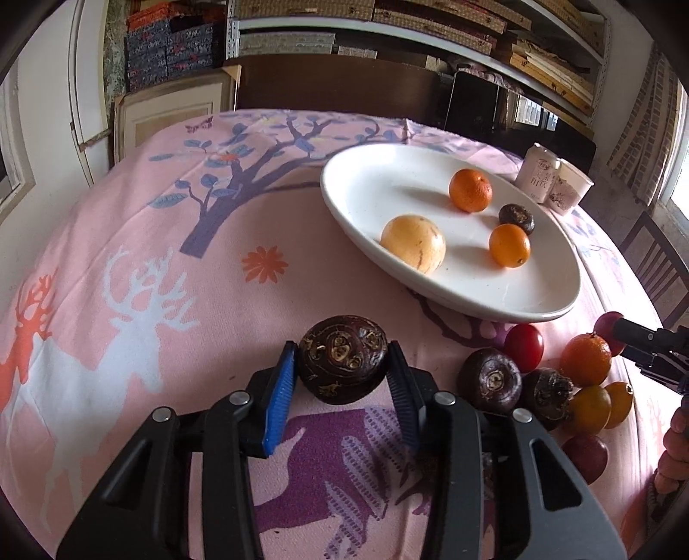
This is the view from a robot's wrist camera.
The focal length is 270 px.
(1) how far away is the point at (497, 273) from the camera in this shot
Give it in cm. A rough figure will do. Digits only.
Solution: 19
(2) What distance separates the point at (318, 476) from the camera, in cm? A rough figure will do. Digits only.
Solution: 10
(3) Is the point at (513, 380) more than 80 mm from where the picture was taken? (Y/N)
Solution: Y.
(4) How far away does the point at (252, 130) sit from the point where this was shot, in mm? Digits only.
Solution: 349
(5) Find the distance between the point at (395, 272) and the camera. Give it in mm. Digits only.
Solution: 141
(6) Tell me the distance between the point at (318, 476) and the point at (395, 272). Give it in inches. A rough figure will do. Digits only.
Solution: 4
